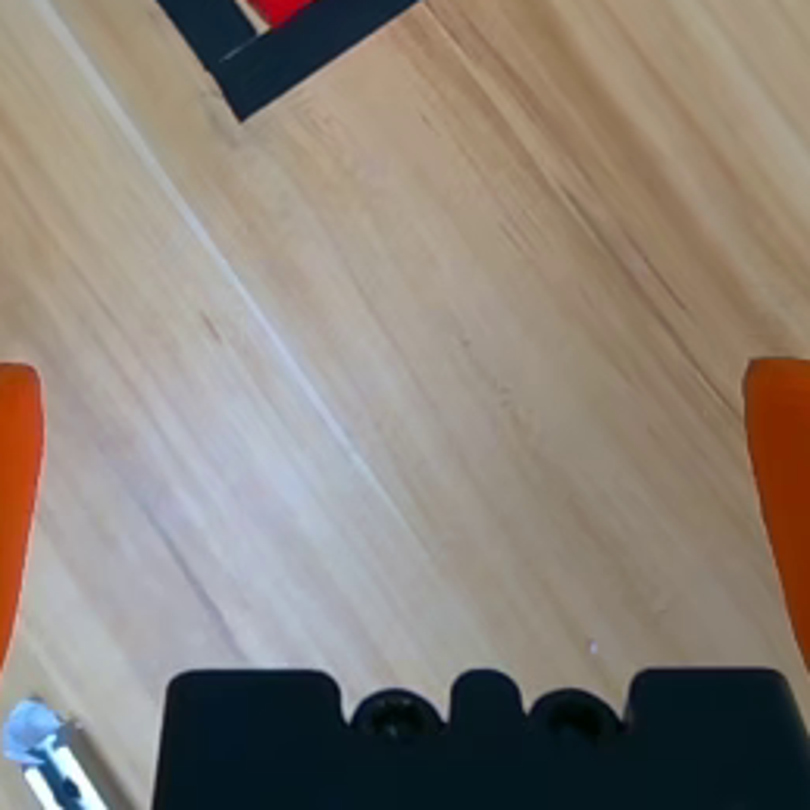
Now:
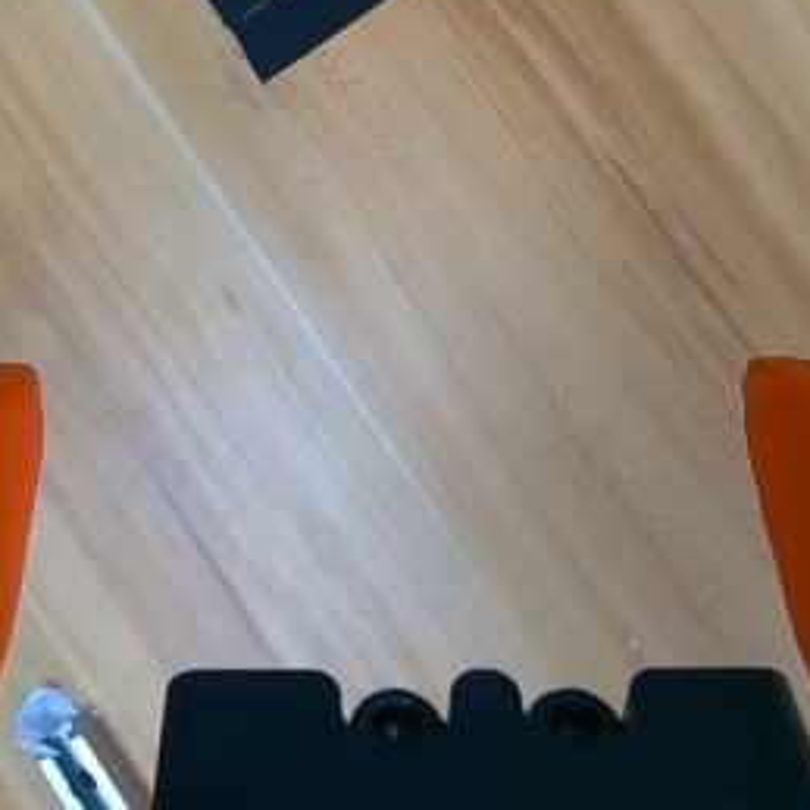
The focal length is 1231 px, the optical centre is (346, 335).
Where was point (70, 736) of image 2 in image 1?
[54, 747]
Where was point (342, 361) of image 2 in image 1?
[316, 383]
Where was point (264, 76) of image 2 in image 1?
[241, 116]
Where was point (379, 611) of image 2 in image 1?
[353, 622]
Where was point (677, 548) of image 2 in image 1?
[634, 558]
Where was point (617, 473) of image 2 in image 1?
[577, 487]
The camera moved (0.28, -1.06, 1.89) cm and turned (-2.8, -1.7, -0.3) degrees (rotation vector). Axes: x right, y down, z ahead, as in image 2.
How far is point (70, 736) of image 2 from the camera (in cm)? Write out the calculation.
Match in image 1: (54, 747)
Lens distortion: small
Without the rotation = (54, 747) rotated by (2.8, 1.7, 0.3) degrees = (94, 677)
Disparity in y = 677 − 736 = -59 px
Pixels from centre = 677 − 335 = 342 px
Depth = (focal length × move down − pixels from centre × move ahead) / disparity = (1231 × (-1.06) − 342 × 1.89) / (-59) = (-1304.86 − 646.38) / (-59) = -1951.24 / (-59) = 33.1 cm
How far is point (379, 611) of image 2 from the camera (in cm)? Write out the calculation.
Match in image 1: (353, 622)
Lens distortion: small
Without the rotation = (353, 622) rotated by (2.8, 1.7, 0.3) degrees = (388, 560)
Disparity in y = 560 − 611 = -51 px
Pixels from centre = 560 − 335 = 225 px
Depth = (focal length × move down − pixels from centre × move ahead) / disparity = (1231 × (-1.06) − 225 × 1.89) / (-51) = (-1304.86 − 425.25) / (-51) = -1730.11 / (-51) = 33.9 cm
